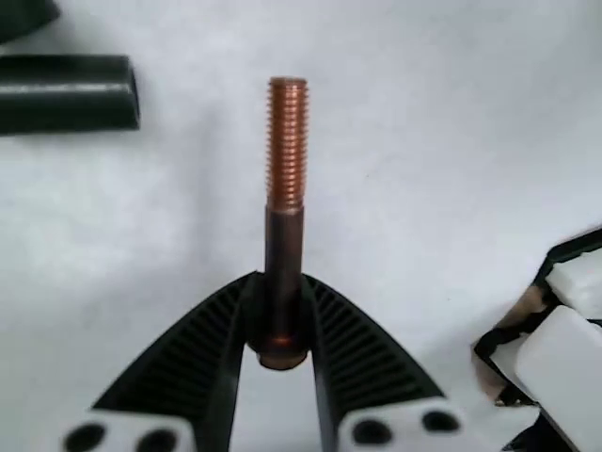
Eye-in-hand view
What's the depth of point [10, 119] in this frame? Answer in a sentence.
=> The camera is separated from point [10, 119] by 9.9 centimetres.
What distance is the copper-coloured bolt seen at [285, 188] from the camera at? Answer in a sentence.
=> The copper-coloured bolt seen at [285, 188] has a depth from the camera of 10.4 centimetres.
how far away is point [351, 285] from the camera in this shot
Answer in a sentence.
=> Looking through the camera, point [351, 285] is about 17.9 centimetres away.
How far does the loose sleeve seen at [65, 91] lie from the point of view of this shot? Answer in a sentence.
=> The z-distance from the camera to the loose sleeve seen at [65, 91] is 9.9 centimetres.
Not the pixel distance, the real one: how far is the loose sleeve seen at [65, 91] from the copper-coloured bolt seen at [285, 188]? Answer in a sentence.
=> The actual distance between the loose sleeve seen at [65, 91] and the copper-coloured bolt seen at [285, 188] is close to 5.6 centimetres.
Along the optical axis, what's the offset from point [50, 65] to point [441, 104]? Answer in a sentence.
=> The front-to-back separation from point [50, 65] back to point [441, 104] is 4.8 centimetres.
